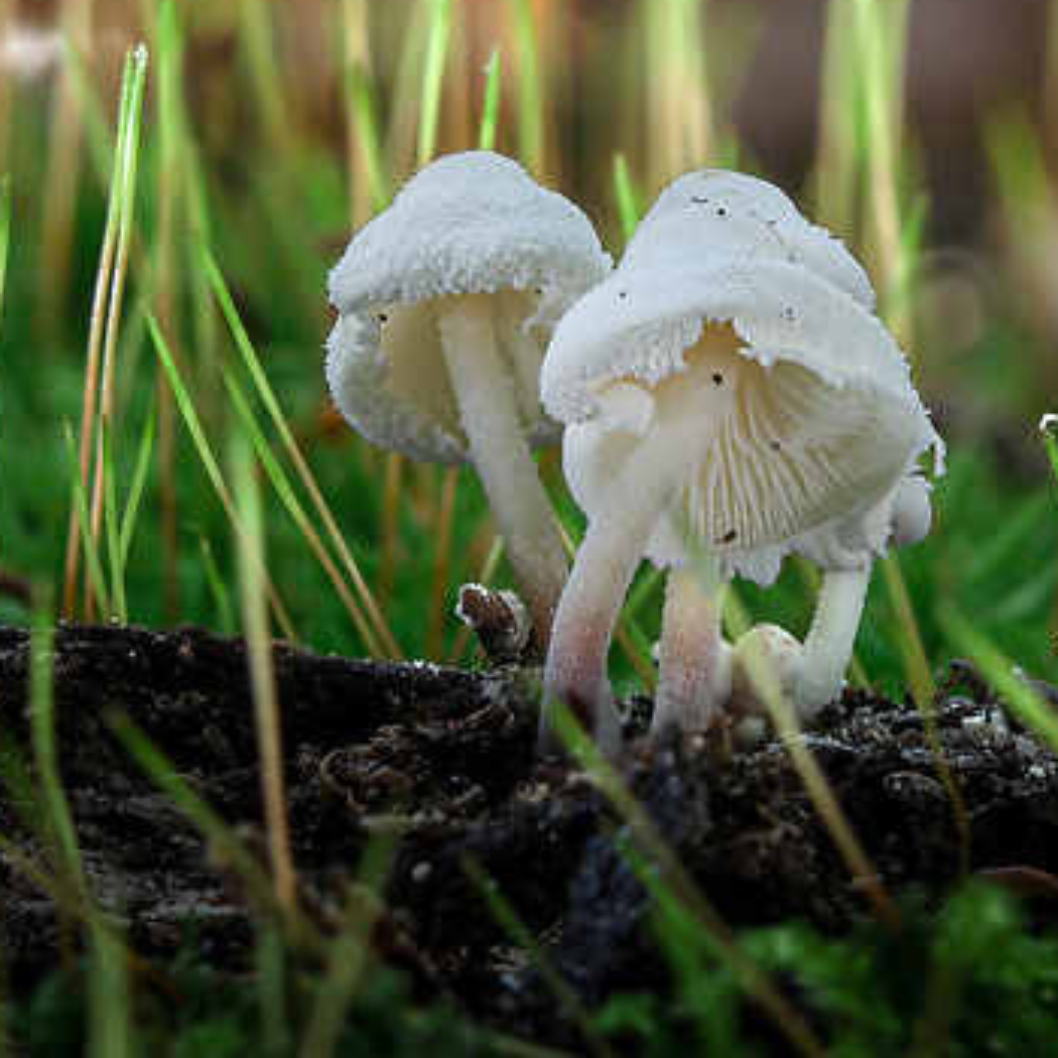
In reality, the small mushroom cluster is 0.9 inches wide.
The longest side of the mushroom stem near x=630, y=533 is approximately 0.7 inches.
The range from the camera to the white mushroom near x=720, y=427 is 3.2 inches.
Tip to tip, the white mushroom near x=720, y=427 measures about 0.9 inches.
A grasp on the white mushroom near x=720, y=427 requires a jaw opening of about 0.6 inches.
